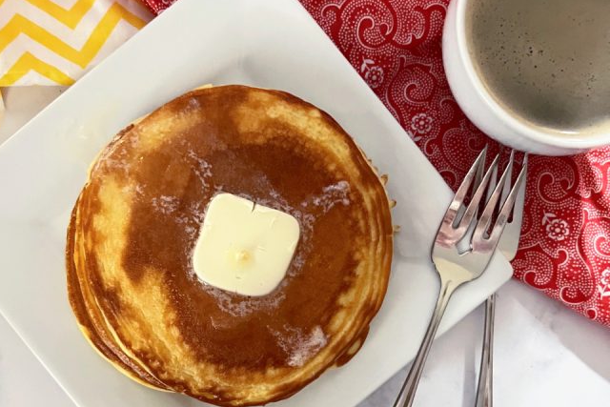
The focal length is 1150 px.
teleop here, will the pancake at 167,226 fit between the pads at 10 centimetres open?
A. Yes
B. No
=> B. No
How long is the fork tine at 503,210 from one end to the other?
A. 4.2 centimetres
B. 8.3 centimetres
C. 5.9 centimetres
D. 11.6 centimetres
=> A. 4.2 centimetres
Verify: width of the pat of butter at 244,246 > 9 centimetres?
A. Yes
B. No
=> B. No
